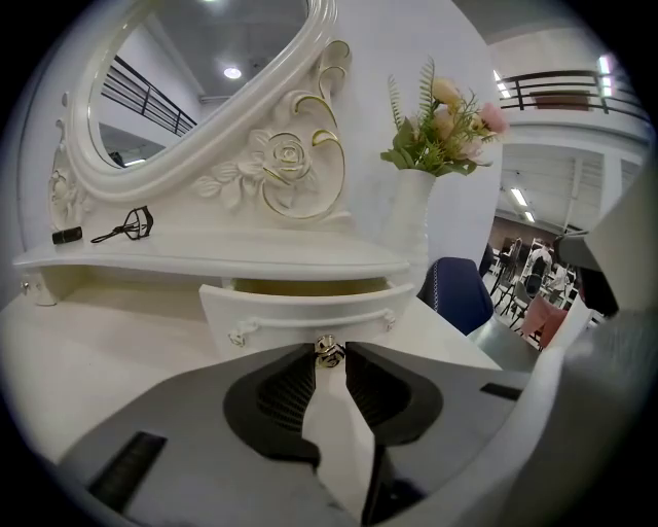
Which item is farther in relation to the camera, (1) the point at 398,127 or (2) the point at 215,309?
(1) the point at 398,127

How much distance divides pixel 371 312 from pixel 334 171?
0.197 m

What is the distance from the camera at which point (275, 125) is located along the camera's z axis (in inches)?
6.28

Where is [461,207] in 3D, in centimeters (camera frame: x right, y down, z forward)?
(38.5, -16.4, 35.8)

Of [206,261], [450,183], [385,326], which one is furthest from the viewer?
[450,183]

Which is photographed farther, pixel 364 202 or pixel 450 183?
pixel 450 183

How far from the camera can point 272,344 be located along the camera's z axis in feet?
0.332

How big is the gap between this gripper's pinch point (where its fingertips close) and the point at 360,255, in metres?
0.073

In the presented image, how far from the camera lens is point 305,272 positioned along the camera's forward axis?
4.15 inches

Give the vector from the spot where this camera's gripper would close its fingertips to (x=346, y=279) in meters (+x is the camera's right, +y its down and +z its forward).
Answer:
(0.006, -0.041, 0.007)

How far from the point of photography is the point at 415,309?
23.1 cm

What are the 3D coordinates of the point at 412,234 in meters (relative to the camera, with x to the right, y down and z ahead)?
(0.116, -0.041, 0.198)

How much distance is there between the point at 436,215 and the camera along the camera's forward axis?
340mm

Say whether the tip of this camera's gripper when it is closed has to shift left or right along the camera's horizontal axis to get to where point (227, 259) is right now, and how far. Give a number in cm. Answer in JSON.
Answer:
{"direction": "left", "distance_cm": 7.8}

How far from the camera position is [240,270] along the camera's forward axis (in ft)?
0.310

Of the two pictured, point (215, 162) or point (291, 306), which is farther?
point (215, 162)

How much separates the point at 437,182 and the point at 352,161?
234mm

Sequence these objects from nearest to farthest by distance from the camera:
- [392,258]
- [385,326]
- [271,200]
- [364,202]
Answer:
1. [385,326]
2. [392,258]
3. [271,200]
4. [364,202]

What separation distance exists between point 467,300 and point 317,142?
1.801 feet

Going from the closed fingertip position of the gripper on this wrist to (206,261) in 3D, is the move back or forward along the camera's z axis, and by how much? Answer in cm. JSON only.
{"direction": "back", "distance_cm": 2.0}

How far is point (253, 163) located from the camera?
6.71 inches

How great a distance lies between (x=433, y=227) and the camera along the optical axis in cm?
35.1

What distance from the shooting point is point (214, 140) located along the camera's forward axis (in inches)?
5.37

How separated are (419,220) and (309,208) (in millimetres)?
159

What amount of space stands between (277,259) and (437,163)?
0.211 metres

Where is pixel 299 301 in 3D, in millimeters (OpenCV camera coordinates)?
(-19, 24, 97)

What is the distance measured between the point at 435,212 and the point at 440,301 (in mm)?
223
